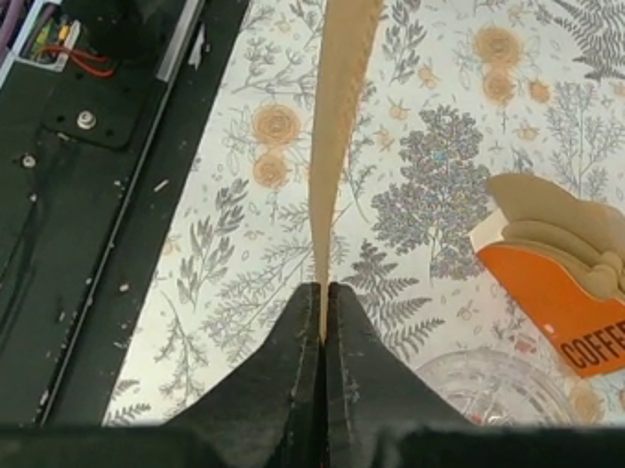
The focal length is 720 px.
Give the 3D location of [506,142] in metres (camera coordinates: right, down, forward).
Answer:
(0.168, -0.079, 0.622)

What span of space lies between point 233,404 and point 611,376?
1.808 ft

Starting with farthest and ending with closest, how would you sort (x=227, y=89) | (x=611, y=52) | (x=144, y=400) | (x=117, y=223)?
(x=611, y=52), (x=227, y=89), (x=117, y=223), (x=144, y=400)

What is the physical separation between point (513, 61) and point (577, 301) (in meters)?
0.251

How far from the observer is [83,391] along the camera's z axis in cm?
52.2

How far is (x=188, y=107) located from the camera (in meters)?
0.599

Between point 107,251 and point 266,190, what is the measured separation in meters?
0.131

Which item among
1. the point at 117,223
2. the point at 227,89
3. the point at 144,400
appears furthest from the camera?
the point at 227,89

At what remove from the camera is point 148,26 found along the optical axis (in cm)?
53.4

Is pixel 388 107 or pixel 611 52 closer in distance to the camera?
pixel 388 107

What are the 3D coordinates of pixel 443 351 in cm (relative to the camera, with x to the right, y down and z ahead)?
(10.1, 9.0, 55.9)

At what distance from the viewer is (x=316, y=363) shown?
10.2 centimetres

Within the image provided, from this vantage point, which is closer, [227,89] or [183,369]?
[183,369]

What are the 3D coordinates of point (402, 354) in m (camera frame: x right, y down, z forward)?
(0.069, 0.092, 0.555)

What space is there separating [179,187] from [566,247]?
29.9 cm

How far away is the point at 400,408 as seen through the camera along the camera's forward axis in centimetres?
8.4

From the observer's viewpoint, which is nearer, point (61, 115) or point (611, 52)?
point (61, 115)

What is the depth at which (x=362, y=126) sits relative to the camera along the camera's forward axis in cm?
61.0

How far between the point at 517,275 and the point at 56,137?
37.4 centimetres

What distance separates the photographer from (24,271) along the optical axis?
1.761ft

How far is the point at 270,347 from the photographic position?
4.25 inches

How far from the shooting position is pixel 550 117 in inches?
25.03

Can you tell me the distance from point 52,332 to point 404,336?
0.856 ft
